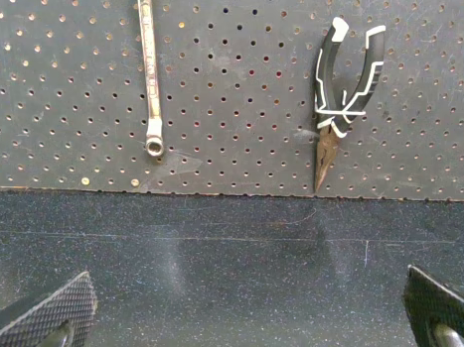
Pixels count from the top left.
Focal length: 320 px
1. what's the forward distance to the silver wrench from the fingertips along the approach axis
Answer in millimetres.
Around 221 millimetres.
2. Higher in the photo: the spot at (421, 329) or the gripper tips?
The gripper tips.
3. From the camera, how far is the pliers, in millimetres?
Around 283 millimetres.
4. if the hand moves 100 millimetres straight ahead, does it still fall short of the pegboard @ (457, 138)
Yes.
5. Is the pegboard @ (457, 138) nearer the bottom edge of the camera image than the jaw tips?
No.
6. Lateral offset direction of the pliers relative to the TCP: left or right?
Right.
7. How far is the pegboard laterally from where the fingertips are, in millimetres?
Right by 211 millimetres.
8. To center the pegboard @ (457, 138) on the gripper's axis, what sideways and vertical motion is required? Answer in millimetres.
Right by 211 millimetres; down by 47 millimetres.
